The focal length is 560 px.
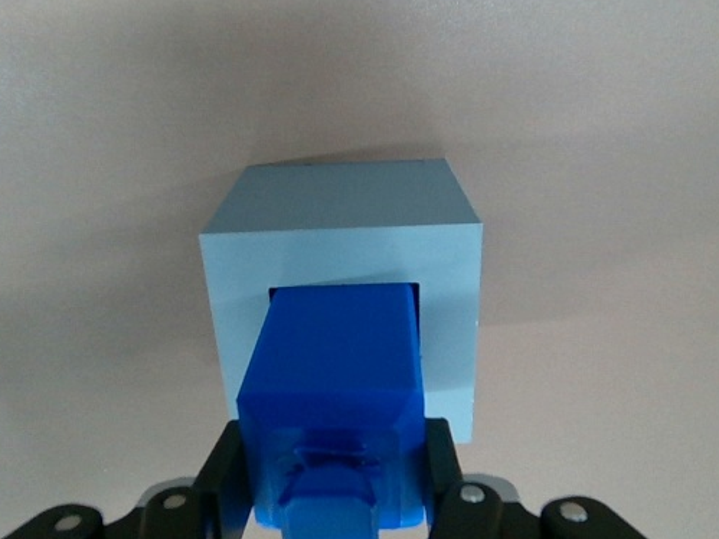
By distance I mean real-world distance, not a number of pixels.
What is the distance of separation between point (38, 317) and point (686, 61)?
0.325 m

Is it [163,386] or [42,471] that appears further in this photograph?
[42,471]

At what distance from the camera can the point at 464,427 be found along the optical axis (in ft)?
0.702

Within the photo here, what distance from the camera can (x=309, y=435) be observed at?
0.128 m

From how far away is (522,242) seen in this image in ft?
0.868

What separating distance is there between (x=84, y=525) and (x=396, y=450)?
0.064 metres

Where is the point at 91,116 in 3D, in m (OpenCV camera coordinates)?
(-0.115, -0.066, 0.238)

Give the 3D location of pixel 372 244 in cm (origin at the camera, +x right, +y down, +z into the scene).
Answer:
(0.4, -0.9, 18.5)

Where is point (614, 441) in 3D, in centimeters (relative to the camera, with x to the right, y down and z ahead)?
(14.7, 9.9, 31.9)

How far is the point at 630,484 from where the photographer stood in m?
0.334

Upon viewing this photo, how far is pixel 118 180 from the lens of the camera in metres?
0.250

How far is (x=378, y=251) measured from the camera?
185mm

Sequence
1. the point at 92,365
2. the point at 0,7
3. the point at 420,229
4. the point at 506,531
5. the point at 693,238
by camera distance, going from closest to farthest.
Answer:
the point at 506,531, the point at 420,229, the point at 0,7, the point at 693,238, the point at 92,365

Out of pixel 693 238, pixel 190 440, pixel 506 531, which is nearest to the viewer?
pixel 506 531

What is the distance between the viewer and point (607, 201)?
0.255m

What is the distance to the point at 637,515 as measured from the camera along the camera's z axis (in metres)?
0.346

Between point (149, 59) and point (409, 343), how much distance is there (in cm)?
16.7

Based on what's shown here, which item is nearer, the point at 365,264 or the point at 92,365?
the point at 365,264

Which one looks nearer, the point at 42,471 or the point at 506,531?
the point at 506,531

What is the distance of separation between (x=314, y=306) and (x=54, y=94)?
156 mm

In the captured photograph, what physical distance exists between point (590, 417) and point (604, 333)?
55mm

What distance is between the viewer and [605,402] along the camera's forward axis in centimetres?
30.7

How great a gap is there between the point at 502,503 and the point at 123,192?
0.215 m
